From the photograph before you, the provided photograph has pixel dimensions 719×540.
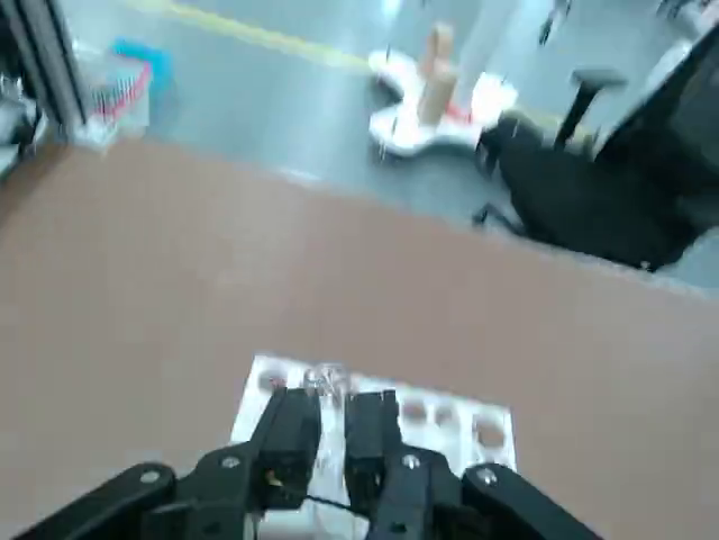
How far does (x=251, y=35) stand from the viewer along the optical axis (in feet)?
7.826

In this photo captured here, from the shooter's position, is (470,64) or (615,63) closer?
(470,64)

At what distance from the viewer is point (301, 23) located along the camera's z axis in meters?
2.607

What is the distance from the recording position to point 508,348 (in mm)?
536

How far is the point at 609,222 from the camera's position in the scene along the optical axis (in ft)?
4.235

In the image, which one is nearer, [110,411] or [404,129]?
[110,411]

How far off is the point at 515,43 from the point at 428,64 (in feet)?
5.560

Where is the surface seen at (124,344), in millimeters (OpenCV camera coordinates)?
(-235, 69, 425)

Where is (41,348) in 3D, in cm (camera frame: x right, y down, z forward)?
(-30.3, 6.9, 40.5)

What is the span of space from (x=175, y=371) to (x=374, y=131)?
5.314 ft

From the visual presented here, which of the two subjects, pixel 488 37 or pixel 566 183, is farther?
pixel 488 37

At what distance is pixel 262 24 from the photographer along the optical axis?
249.4 centimetres

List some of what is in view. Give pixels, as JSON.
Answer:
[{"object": "clear test tube", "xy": [330, 388]}]

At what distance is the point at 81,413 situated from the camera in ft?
1.247

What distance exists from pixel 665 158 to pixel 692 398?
44.28 inches

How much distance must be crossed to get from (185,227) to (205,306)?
0.115m

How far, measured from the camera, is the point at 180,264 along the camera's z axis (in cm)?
49.3

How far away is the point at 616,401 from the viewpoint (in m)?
0.529
